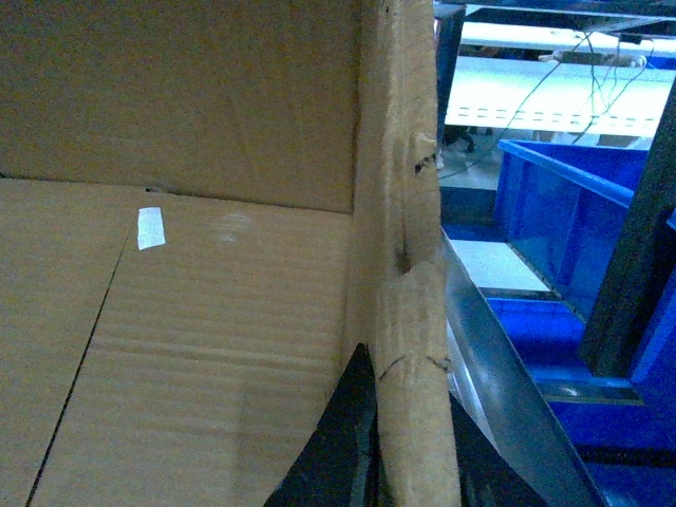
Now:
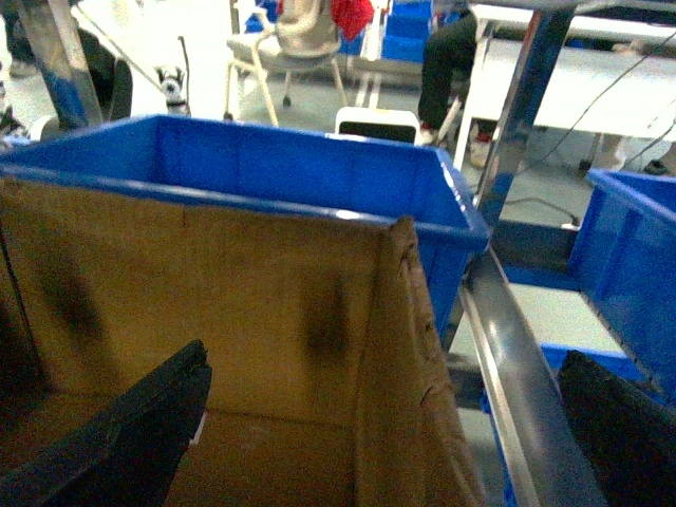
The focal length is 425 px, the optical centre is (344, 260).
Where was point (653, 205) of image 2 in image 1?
[535, 153]
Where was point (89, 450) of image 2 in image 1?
on the gripper
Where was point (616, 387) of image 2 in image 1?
on the gripper
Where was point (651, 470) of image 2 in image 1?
on the gripper
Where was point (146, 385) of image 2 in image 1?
on the gripper
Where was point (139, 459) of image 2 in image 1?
on the gripper
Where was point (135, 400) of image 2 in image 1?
on the gripper
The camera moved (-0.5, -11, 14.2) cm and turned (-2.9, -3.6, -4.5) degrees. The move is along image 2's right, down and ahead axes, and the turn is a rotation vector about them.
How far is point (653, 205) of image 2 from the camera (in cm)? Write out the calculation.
In image 1: (535, 153)
Lens distortion: small
Without the rotation = (535, 153) rotated by (2.9, 3.6, 4.5) degrees = (580, 143)
Parallax in x = 580 - 653 = -73 px
Pixels from centre = 580 - 344 = 236 px
Depth = (focal length * move right - pixels from centre * move ahead) / parallax = (425 * (-0.5) - 236 * 14.2) / (-73) = (-212.5 - 3351.2) / (-73) = -3563.7 / (-73) = 48.8 cm
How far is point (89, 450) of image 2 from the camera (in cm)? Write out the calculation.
In image 1: it moves with the camera, so can't triangulate
Depth: about 6.6 cm
